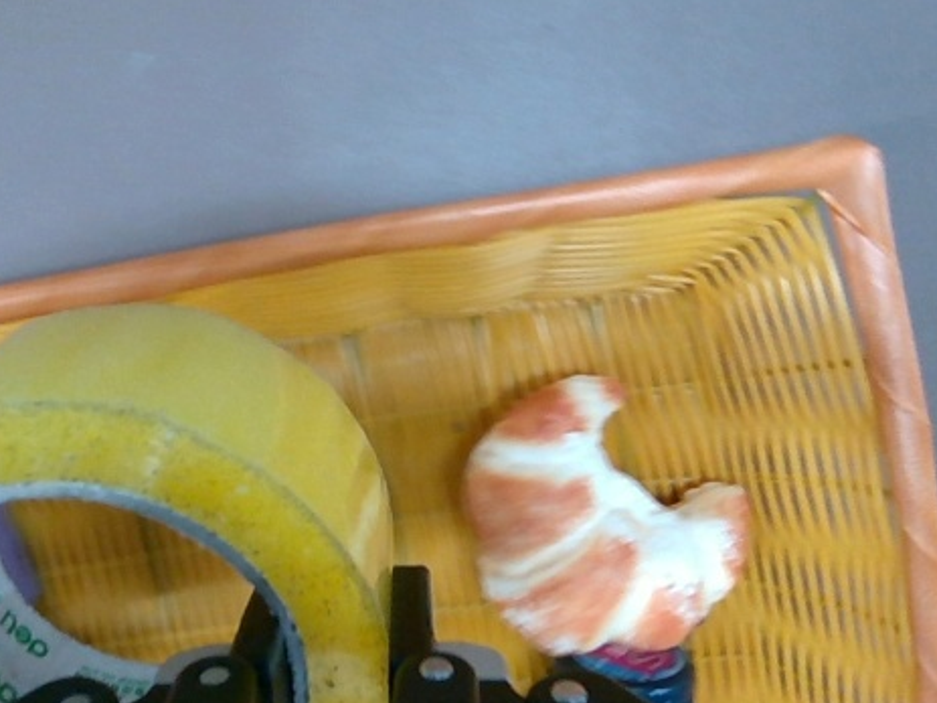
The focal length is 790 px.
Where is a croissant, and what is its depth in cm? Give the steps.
Position in the image: (606, 513)
Endpoints: (482, 440), (703, 620)
Size in the image = √((703 − 482)² + (620 − 440)²) = 285 px
True size ≈ 9.1 cm
Distance = focal length × true size / size in the image = 790 × 9.1 / 285 = 25.2 cm
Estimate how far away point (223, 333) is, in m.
0.151
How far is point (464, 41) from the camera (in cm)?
27.1
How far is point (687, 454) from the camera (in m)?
0.281
